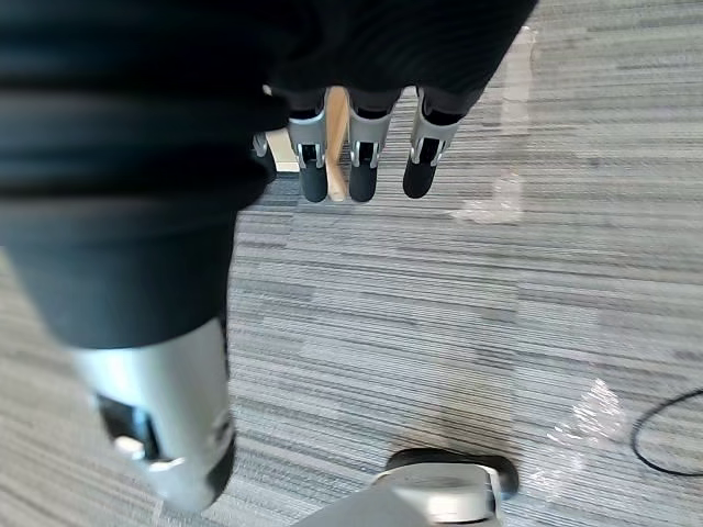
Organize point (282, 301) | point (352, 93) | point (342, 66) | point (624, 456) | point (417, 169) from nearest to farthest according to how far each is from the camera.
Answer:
point (342, 66), point (352, 93), point (417, 169), point (624, 456), point (282, 301)

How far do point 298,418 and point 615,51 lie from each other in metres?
0.91

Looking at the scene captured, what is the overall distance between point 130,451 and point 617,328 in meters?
0.66

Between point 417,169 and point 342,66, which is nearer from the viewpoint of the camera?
point 342,66

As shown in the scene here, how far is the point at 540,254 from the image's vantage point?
0.58 meters

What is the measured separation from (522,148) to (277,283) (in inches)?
21.36

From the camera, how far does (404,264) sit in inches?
25.00

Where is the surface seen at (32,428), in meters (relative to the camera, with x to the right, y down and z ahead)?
(-0.763, 0.375, 0.802)

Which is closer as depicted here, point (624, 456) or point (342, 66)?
point (342, 66)

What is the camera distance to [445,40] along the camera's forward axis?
6.7 cm

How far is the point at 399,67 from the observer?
0.07 metres

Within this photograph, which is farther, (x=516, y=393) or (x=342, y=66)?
(x=516, y=393)

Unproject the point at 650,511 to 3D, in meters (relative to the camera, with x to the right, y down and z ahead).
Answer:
(0.447, 0.340, 0.465)

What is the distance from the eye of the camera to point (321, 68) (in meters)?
0.07

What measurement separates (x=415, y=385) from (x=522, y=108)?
0.56 m

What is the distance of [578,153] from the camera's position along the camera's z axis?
587mm

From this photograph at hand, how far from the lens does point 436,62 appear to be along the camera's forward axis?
0.07m

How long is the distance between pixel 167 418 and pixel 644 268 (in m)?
0.69

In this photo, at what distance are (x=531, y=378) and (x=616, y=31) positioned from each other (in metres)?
0.67

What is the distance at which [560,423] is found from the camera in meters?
0.51

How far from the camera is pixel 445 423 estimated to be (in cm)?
55.2

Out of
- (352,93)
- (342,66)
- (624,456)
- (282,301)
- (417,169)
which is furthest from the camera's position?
(282,301)

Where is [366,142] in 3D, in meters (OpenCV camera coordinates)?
(0.011, -0.063, 0.156)
